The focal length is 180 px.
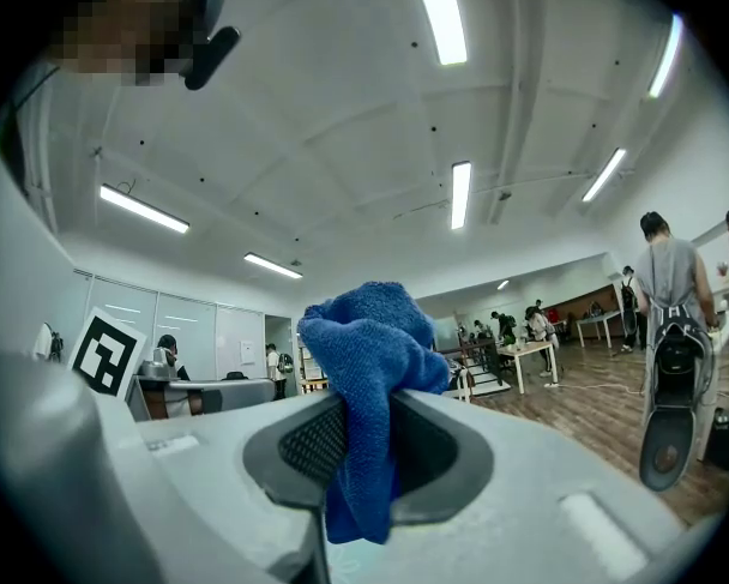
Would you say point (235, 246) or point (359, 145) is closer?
point (359, 145)

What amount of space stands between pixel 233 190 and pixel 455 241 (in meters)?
4.241

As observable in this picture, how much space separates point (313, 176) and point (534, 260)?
14.337ft

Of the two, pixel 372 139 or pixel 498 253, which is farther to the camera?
pixel 498 253

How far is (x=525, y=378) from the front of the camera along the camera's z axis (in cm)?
268.5

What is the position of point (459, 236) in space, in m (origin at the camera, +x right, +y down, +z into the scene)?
(2.085, -1.228, 3.588)

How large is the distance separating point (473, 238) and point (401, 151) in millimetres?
2441

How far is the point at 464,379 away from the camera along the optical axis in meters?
2.091

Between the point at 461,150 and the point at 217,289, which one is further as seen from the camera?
the point at 217,289

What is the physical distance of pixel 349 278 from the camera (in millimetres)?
4420

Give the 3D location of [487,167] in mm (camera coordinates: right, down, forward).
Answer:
(1868, -1948, 2124)

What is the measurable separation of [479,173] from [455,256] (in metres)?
1.721

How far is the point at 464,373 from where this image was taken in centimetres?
208.6

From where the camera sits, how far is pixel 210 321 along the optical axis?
268.7cm

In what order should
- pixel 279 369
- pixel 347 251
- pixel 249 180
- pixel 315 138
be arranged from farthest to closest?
pixel 347 251 → pixel 279 369 → pixel 249 180 → pixel 315 138

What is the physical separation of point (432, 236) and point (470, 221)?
90.0cm

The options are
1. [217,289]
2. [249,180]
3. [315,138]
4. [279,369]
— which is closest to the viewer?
[315,138]

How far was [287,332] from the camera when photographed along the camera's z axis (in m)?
4.330

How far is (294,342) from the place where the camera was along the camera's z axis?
4211 mm

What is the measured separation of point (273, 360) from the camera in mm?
3483

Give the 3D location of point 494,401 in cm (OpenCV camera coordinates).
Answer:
(212.8, 179.5, 226.9)

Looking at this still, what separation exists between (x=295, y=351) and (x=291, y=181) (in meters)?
3.614

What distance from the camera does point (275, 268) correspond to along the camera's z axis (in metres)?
2.902
